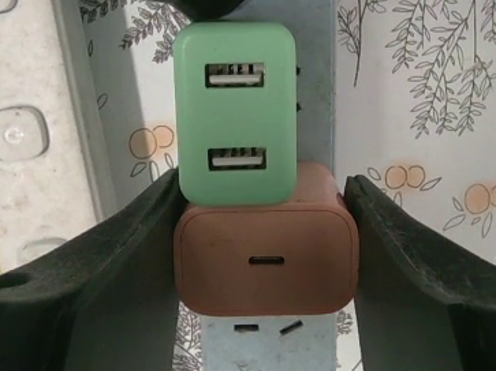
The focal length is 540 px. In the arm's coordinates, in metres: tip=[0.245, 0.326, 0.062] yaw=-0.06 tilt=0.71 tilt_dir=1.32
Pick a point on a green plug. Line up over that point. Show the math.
Green plug: pixel (234, 111)
Spot straight below the gripper: (268, 184)
Error right in the image ≈ -0.012 m
Error up in the image ≈ 0.026 m
Image right, in the arm's axes = (cos(yaw), sin(yaw)) = (cos(-0.06), sin(-0.06)) = (0.998, -0.060)
Image up, in the arm's axes = (-sin(yaw), cos(yaw)) = (0.060, 0.998)
Move = error right × image right + error up × image up = -0.012 × (0.998, -0.060) + 0.026 × (0.060, 0.998) = (-0.010, 0.027) m
Goal = tip + move = (0.245, 0.326) + (-0.010, 0.027) = (0.235, 0.353) m
Length of the move = √((-0.010)² + 0.027²) = 0.029 m
Already lined up (within 0.02 m)? 0.029 ≥ 0.02, so no
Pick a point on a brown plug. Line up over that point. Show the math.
Brown plug: pixel (265, 268)
Spot straight below the gripper: (268, 184)
Error right in the image ≈ -0.004 m
Error up in the image ≈ -0.010 m
Image right, in the arm's axes = (cos(yaw), sin(yaw)) = (cos(-0.06), sin(-0.06)) = (0.998, -0.060)
Image up, in the arm's axes = (-sin(yaw), cos(yaw)) = (0.060, 0.998)
Move = error right × image right + error up × image up = -0.004 × (0.998, -0.060) + (-0.010) × (0.060, 0.998) = (-0.005, -0.010) m
Goal = tip + move = (0.245, 0.326) + (-0.005, -0.010) = (0.240, 0.316) m
Length of the move = √((-0.005)² + (-0.010)²) = 0.011 m
Already lined up (within 0.02 m)? 0.011 < 0.02, so yes
